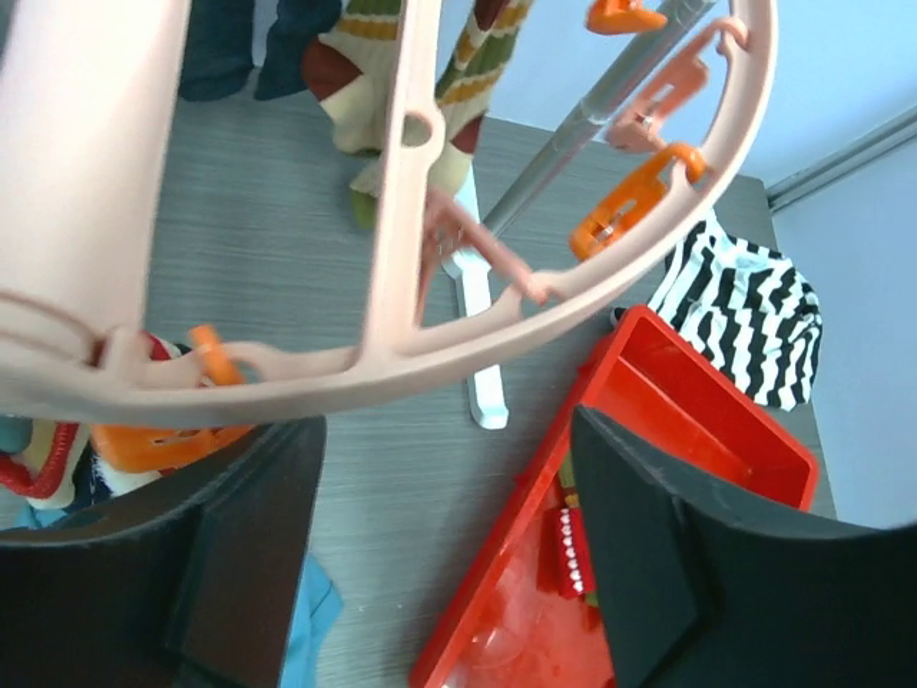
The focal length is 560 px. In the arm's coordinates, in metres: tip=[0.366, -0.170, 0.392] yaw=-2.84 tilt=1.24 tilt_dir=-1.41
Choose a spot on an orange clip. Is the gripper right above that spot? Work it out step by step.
Orange clip: at (641, 189)
Going straight down, the gripper lands at: (283, 501)
Gap right in the image ≈ 0.040 m
Gap up in the image ≈ 0.058 m
Image right, in the arm's axes = (cos(yaw), sin(yaw)) = (cos(-2.84), sin(-2.84)) = (-0.955, -0.297)
Image up, in the arm's axes = (-sin(yaw), cos(yaw)) = (0.297, -0.955)
Move = gap right × image right + gap up × image up = 0.040 × (-0.955, -0.297) + 0.058 × (0.297, -0.955) = (-0.021, -0.067) m
Target = tip + move = (0.366, -0.170) + (-0.021, -0.067) = (0.345, -0.237) m
Distance to move = √((-0.021)² + (-0.067)²) = 0.070 m
Lined up (within 0.02 m)? 0.070 ≥ 0.02, so no
